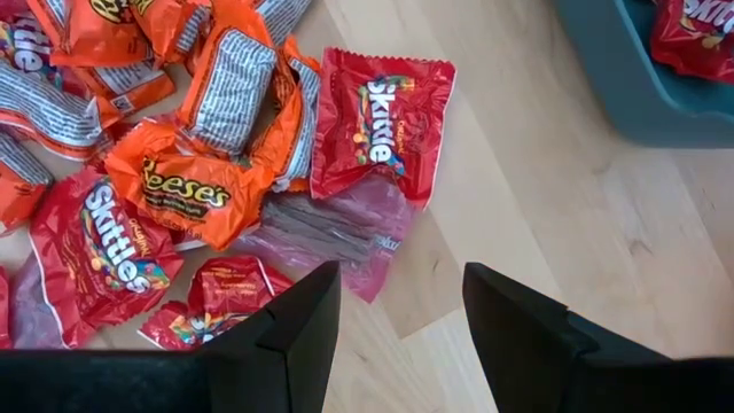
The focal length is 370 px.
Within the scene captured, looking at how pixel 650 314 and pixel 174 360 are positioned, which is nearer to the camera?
pixel 174 360

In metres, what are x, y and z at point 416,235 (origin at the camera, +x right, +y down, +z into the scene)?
(0.026, 0.015, 0.206)

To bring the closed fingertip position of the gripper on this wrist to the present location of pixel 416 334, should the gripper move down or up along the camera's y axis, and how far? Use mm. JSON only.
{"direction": "down", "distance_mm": 52}

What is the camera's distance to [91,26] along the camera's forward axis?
163 millimetres

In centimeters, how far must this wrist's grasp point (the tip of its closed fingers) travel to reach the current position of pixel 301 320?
4.7

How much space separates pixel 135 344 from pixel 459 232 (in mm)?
187

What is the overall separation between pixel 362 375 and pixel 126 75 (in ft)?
0.652

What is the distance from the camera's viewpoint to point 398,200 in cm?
20.3

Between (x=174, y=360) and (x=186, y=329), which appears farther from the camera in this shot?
(x=186, y=329)

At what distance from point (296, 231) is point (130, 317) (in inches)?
3.47

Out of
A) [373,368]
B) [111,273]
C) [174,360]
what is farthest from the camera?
[373,368]

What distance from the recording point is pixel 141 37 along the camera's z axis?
172 millimetres

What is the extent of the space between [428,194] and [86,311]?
178mm

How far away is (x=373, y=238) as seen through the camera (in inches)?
7.91

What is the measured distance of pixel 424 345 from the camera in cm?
20.8

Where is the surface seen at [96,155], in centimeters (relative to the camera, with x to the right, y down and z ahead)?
(-13.5, -2.7, 18.2)

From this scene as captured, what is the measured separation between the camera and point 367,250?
0.201 m

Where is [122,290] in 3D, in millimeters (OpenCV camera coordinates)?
(-117, 39, 174)

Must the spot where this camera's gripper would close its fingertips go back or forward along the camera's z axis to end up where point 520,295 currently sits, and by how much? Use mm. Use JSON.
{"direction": "back", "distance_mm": 27}

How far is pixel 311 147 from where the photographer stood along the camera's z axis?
184mm

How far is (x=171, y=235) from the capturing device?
18.1cm

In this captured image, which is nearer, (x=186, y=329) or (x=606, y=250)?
(x=186, y=329)

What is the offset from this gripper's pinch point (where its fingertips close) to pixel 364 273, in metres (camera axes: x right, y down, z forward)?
(-0.014, 0.016, 0.092)

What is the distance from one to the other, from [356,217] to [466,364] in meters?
0.104

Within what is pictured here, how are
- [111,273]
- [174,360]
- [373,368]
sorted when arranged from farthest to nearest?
[373,368], [111,273], [174,360]

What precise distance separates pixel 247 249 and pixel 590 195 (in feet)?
0.637

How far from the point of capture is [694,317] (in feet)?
0.707
